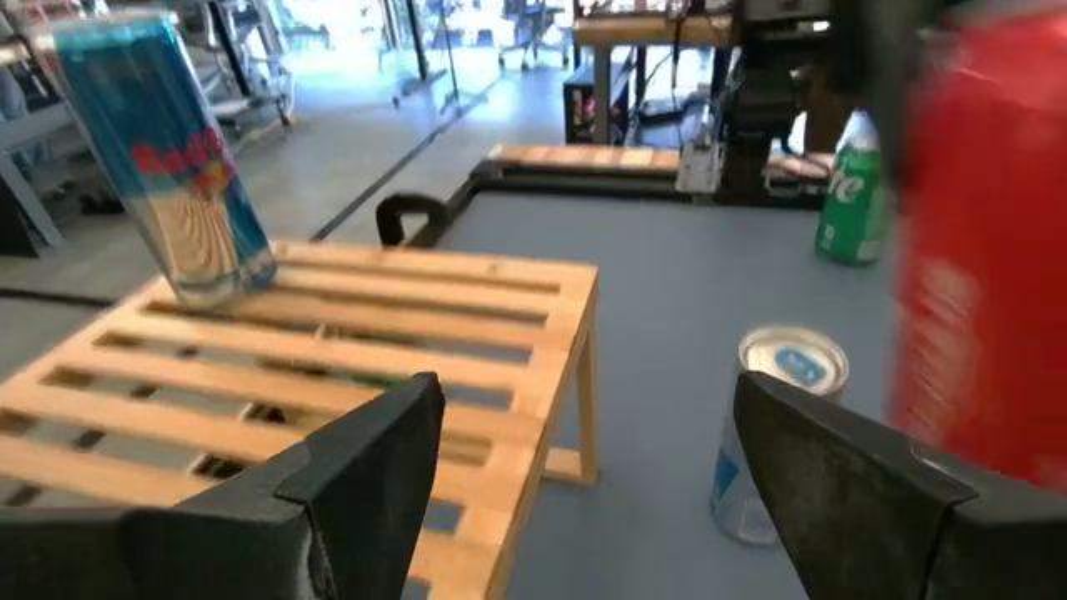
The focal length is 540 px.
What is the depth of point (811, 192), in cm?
68.4
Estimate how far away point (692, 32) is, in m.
1.888
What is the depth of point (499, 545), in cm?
16.7
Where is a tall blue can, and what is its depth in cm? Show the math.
Location: (167, 159)
Endpoints: (108, 176), (219, 129)
Span in the image = sqrt((219 - 108)**2 + (176 - 129)**2) = 121 px
Physical span ~ 5.4 cm
Depth = focal length * physical span / span in the image = 540 * 5.4 / 121 = 24.1 cm
